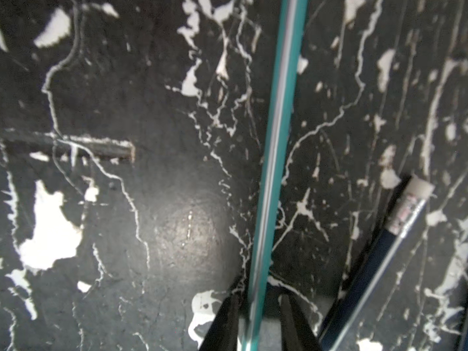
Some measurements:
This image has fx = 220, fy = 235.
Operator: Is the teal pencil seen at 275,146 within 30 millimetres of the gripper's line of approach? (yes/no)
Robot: no
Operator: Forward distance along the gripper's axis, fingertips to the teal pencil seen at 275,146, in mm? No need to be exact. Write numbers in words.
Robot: ten millimetres
